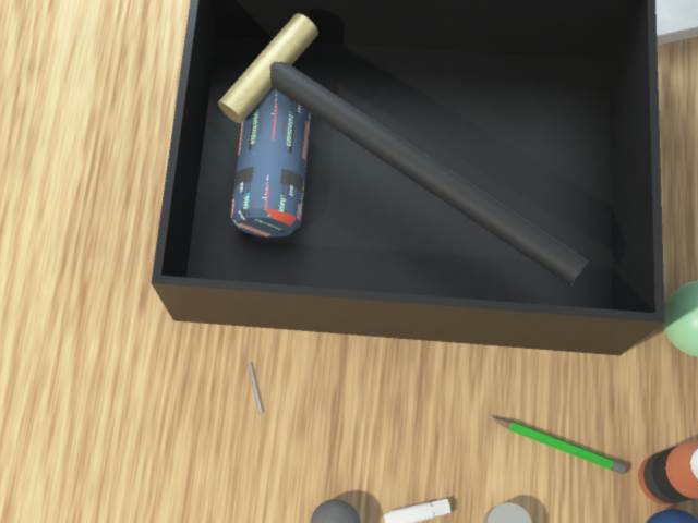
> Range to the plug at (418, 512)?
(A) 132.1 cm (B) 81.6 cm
B
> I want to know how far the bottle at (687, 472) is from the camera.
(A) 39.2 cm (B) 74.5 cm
B
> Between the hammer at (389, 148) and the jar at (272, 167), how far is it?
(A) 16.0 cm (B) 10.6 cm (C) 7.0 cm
B
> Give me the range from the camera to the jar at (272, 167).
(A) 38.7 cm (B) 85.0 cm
B
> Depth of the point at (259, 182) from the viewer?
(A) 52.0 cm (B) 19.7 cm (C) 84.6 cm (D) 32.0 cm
C
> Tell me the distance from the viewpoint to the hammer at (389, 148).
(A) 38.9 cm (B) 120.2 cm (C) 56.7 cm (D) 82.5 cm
D
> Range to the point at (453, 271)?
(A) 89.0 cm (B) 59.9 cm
A
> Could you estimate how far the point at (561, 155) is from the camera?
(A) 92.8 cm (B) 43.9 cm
A
